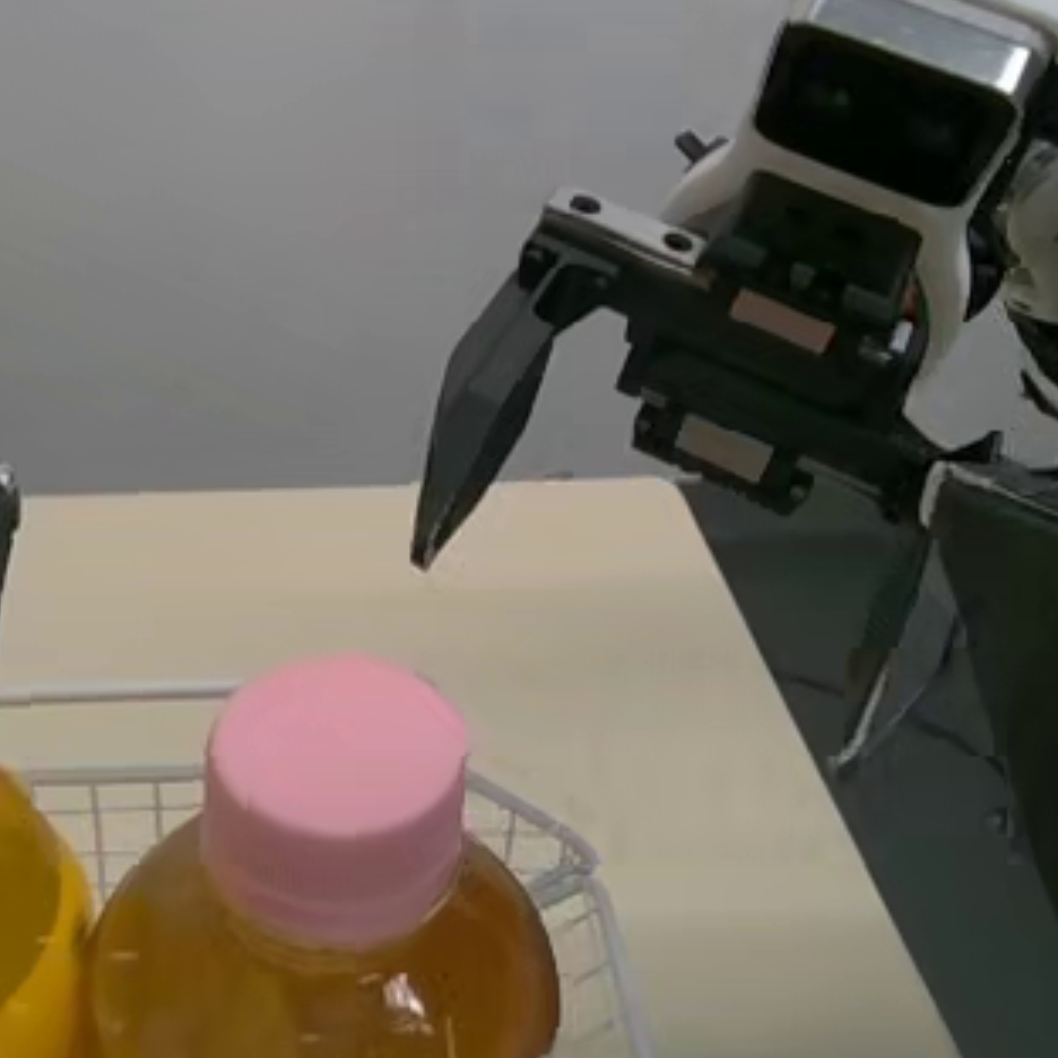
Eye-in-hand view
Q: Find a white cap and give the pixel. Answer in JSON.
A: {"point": null}
